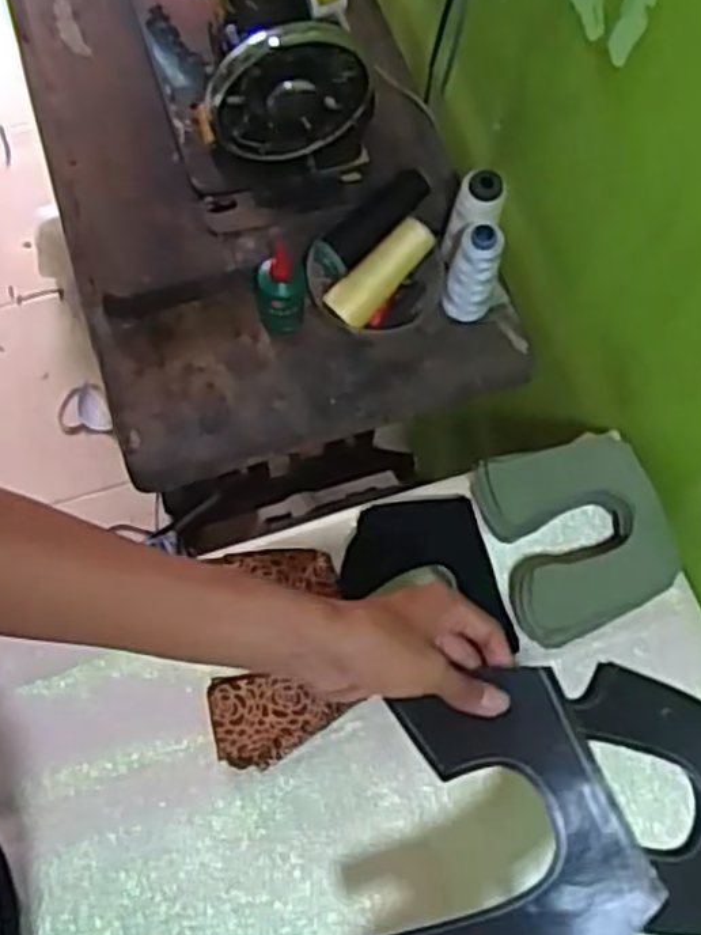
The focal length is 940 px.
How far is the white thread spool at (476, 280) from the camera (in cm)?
85.1
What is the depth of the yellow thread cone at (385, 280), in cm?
84.0
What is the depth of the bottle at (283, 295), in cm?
85.0
